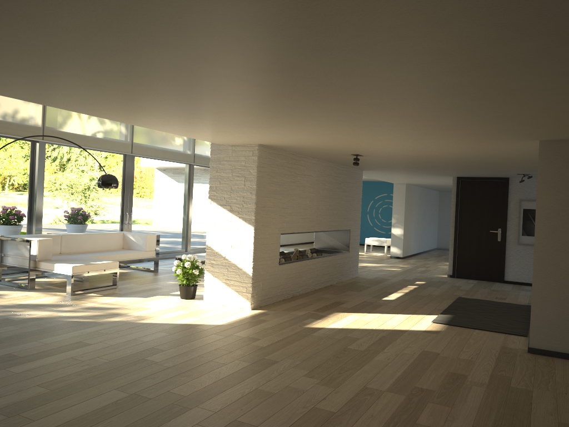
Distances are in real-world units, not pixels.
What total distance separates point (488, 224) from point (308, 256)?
3.81 metres

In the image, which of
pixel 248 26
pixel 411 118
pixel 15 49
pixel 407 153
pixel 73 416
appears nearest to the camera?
pixel 248 26

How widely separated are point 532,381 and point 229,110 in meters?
3.09

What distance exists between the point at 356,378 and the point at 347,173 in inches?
201

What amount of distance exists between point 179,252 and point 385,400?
812cm

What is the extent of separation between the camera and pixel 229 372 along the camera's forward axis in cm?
364

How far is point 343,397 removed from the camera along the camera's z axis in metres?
3.25

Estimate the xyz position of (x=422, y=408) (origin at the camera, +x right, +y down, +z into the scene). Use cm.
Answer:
(88, 128, 313)

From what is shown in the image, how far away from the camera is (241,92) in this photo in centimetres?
313

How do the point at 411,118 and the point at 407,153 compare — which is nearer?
the point at 411,118

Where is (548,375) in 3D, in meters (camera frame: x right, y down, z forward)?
(2.09, 1.33, 3.91)

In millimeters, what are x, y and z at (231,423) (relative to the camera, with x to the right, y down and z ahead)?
(-300, 1227, 2789)

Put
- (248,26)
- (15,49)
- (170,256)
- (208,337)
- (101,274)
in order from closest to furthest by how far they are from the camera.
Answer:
(248,26) < (15,49) < (208,337) < (101,274) < (170,256)

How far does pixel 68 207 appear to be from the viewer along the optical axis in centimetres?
829

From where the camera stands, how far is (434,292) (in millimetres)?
7720

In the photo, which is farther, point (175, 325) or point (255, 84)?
point (175, 325)

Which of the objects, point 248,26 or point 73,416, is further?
point 73,416

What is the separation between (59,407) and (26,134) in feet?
18.9

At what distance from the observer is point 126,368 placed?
361cm

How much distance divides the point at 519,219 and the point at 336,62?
306 inches

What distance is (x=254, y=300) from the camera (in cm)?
586

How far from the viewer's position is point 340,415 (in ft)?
9.77

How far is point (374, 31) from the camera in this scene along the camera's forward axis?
1954 millimetres
